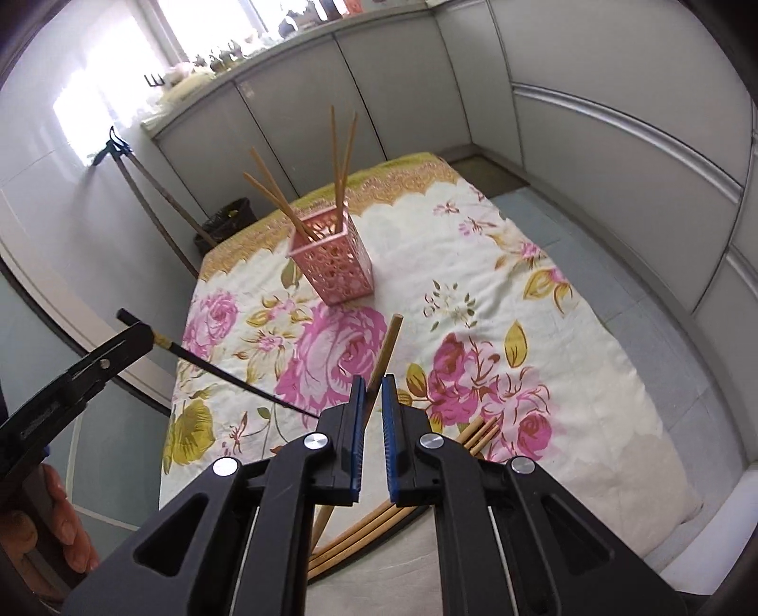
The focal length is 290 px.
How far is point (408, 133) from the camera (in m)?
1.035
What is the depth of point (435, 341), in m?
0.296
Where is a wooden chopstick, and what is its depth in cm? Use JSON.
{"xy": [398, 518], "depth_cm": 19.2}
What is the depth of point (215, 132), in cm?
84.2
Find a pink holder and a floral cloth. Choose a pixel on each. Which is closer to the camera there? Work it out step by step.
Pink holder: at (335, 264), depth ~ 33.7 cm
Floral cloth: at (498, 336), depth ~ 27.1 cm
Comparison: 27.1 < 33.7
Answer: floral cloth
